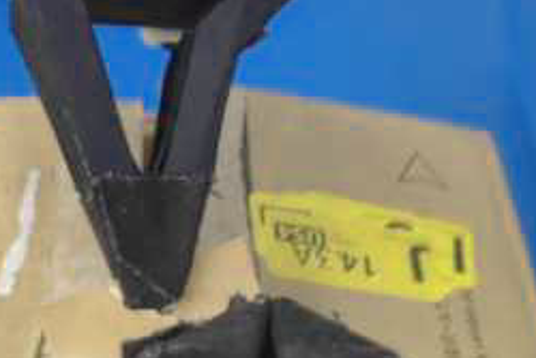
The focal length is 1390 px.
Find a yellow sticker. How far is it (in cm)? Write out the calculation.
Location: (316, 236)
Endpoints: (251, 226), (475, 264)
Size in the image = √((475 - 251)² + (264 - 226)²) = 227 px
Physical size ≈ 6.1 cm
Distance = focal length · physical size / size in the image = 1390 · 6.1 / 227 = 37.4 cm
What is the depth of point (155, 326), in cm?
33.2
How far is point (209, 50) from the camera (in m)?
0.294
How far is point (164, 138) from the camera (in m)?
0.308
